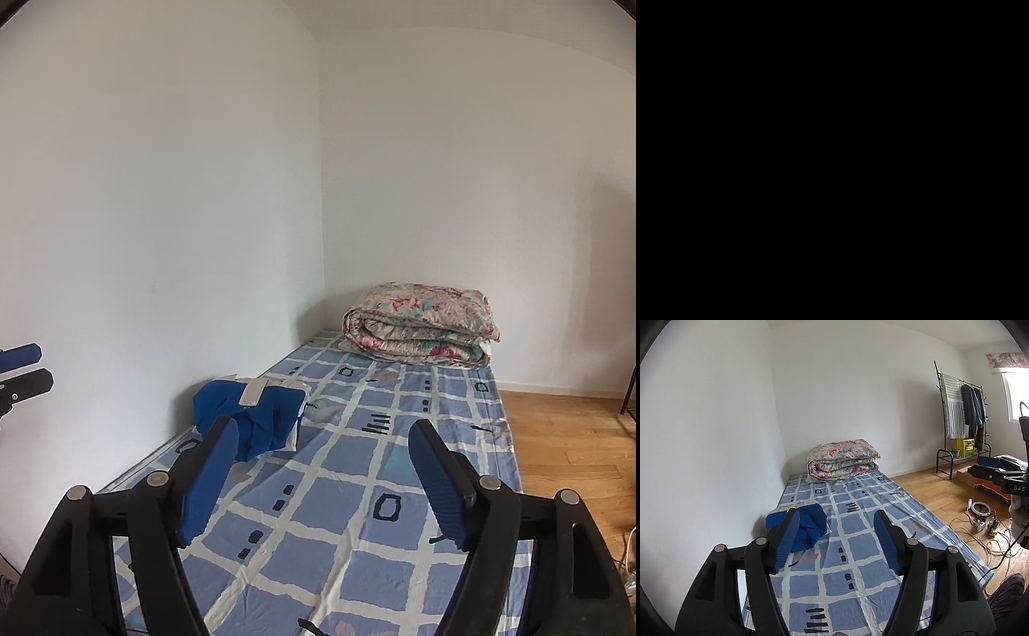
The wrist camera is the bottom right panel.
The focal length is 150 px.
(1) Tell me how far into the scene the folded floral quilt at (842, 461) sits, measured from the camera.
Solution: 1.47 metres
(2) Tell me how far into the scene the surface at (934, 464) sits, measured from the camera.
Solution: 2.27 metres
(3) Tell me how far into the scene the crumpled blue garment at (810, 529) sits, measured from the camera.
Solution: 0.71 metres
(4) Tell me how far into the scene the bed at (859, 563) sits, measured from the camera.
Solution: 0.58 metres
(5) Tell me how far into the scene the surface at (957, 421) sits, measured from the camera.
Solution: 1.63 metres
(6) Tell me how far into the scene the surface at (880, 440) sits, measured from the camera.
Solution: 1.98 metres
